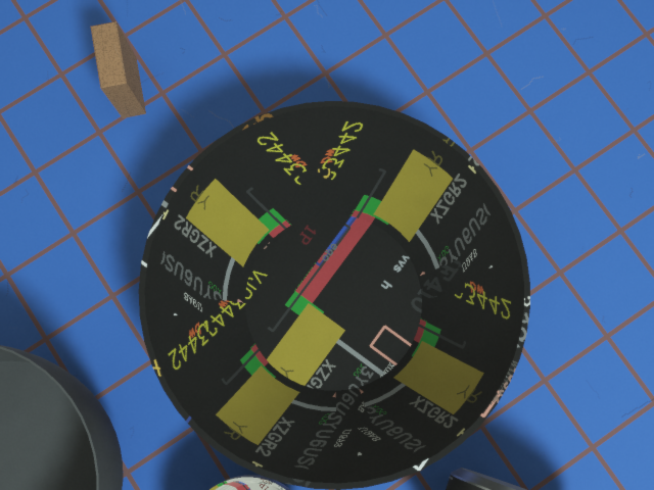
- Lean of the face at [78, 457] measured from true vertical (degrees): 90
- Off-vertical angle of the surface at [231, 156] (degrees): 32
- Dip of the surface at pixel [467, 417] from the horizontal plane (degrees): 61
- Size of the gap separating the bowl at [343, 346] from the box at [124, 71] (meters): 0.066
